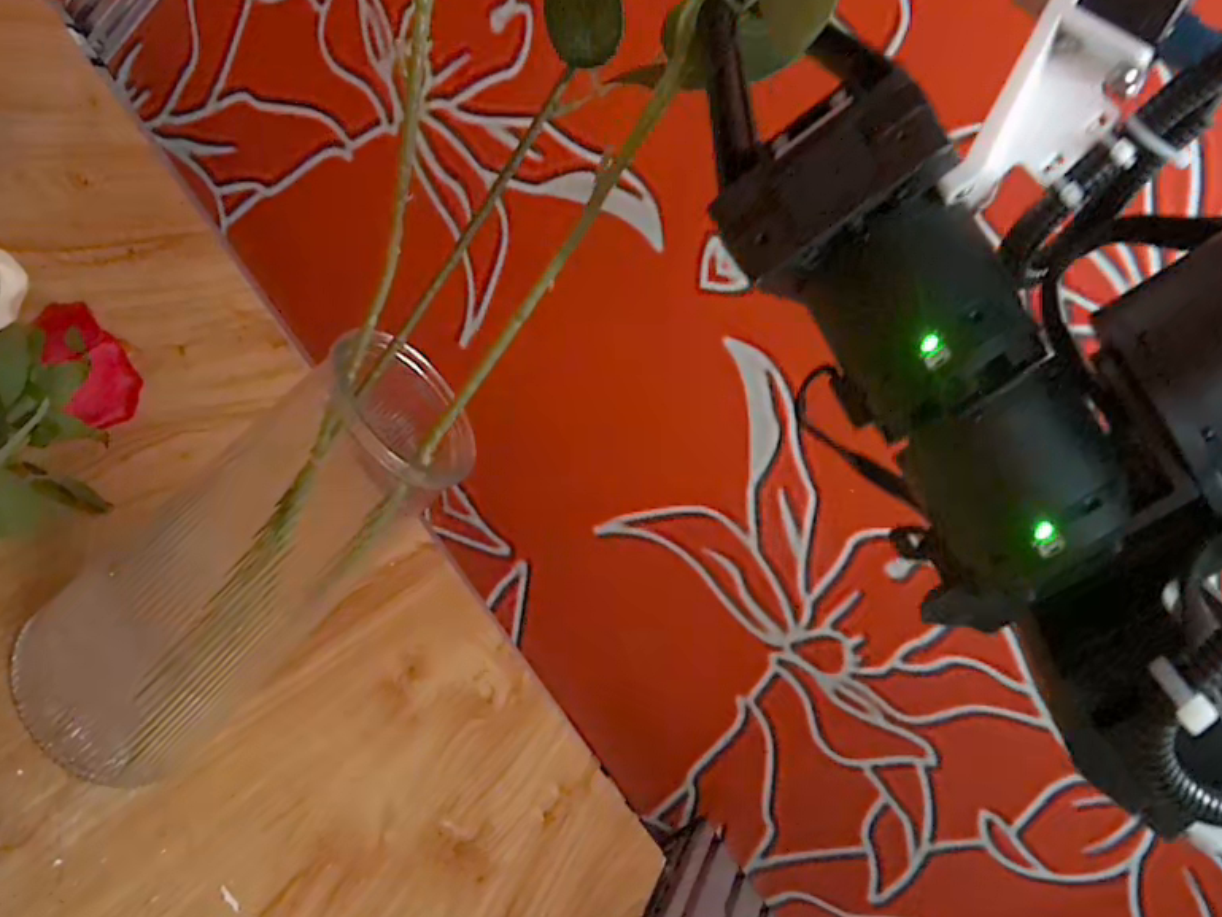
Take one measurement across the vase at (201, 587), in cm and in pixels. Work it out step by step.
Actual span: about 21.4 cm
Endpoints: (46, 749), (424, 356)
Span in the image = sqrt((424 - 46)^2 + (749 - 356)^2) = 545 px
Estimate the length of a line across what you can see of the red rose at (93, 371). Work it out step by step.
Actual span: about 6.4 cm
Endpoints: (59, 302), (119, 423)
Span in the image = sqrt((119 - 59)^2 + (423 - 302)^2) = 135 px
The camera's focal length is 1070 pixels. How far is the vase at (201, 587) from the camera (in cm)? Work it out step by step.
Distance from the camera = focal length * actual span / span in the image = 1070 * 21.4 / 545 = 42.0 cm
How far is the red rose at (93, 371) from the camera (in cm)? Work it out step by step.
Distance from the camera = focal length * actual span / span in the image = 1070 * 6.4 / 135 = 50.7 cm
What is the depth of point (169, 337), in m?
0.644
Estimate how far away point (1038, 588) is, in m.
0.310
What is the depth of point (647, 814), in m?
0.816
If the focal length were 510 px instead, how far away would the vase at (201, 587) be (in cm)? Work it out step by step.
Distance from the camera = focal length * actual span / span in the image = 510 * 21.4 / 545 = 20.0 cm
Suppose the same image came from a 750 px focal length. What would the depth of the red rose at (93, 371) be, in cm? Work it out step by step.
Distance from the camera = focal length * actual span / span in the image = 750 * 6.4 / 135 = 35.6 cm
